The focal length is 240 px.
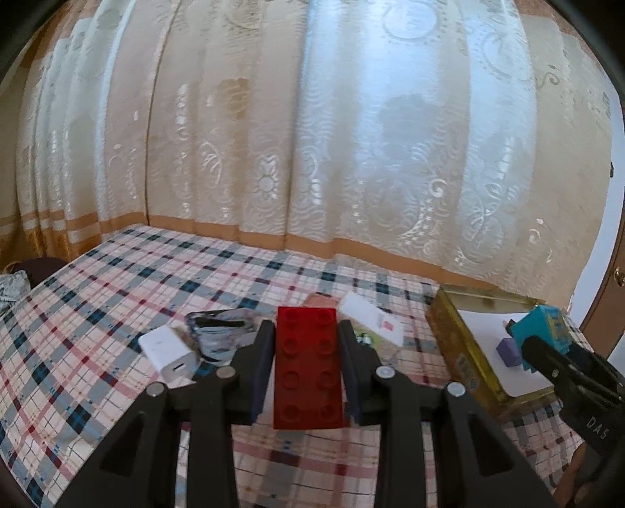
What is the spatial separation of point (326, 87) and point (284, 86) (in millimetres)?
62

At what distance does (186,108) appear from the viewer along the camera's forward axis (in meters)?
0.310

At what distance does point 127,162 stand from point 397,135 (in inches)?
20.18

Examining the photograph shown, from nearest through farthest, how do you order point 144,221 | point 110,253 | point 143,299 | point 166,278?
point 143,299 → point 166,278 → point 110,253 → point 144,221

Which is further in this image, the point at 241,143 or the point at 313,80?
the point at 241,143

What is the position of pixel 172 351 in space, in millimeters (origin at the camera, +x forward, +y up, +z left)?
(171, -71, 113)

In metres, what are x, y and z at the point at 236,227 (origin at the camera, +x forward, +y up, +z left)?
(0.413, 0.072, 0.125)

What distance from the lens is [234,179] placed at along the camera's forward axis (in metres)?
0.368

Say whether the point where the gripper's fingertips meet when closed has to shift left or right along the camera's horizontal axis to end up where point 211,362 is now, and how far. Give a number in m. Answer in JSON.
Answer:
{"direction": "left", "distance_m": 0.086}

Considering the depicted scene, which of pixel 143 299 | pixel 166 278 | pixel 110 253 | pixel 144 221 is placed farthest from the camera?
pixel 144 221

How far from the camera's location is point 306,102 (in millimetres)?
276

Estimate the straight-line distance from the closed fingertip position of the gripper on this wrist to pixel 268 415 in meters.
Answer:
0.090

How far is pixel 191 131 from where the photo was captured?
0.331m

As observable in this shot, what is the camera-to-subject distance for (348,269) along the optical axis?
39.3cm

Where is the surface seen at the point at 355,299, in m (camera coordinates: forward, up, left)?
(0.249, -0.034, -0.053)

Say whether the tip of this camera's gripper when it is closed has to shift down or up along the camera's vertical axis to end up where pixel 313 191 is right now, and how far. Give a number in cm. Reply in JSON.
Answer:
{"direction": "up", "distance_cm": 15.0}

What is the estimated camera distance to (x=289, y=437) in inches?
5.72

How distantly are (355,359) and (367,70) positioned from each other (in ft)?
1.306

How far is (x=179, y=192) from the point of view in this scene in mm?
393

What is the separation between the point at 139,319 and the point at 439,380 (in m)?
0.335

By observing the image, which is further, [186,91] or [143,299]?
[186,91]

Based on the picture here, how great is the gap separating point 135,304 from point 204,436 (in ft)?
0.854

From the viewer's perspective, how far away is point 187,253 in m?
0.359

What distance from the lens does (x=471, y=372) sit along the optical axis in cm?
17.8

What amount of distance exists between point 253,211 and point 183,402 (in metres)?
0.355

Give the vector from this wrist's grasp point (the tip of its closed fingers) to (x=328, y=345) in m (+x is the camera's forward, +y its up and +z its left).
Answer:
(-0.025, -0.001, -0.011)
